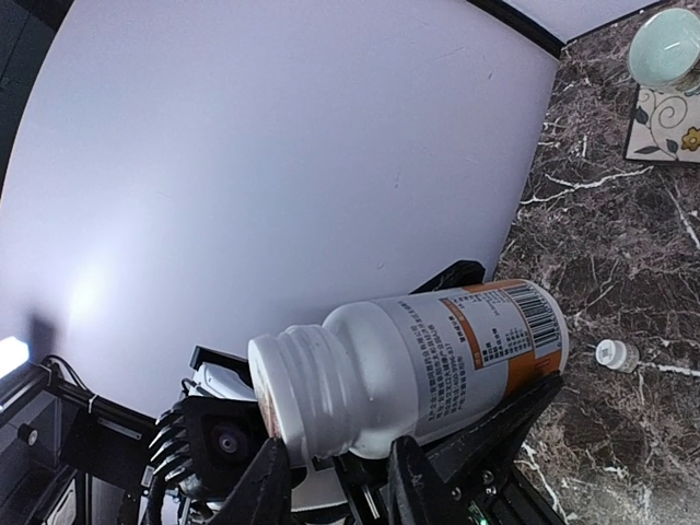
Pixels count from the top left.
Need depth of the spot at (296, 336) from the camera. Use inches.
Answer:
The camera is 4 in from the spot at (296, 336).
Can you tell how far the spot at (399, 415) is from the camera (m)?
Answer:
Close to 0.09 m.
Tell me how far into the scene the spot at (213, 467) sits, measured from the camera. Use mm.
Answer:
103 mm or so.
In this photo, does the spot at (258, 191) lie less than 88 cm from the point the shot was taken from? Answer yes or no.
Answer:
yes
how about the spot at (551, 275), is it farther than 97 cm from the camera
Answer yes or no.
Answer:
no
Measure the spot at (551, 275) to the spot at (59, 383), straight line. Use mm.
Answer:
Estimated: 895 mm.
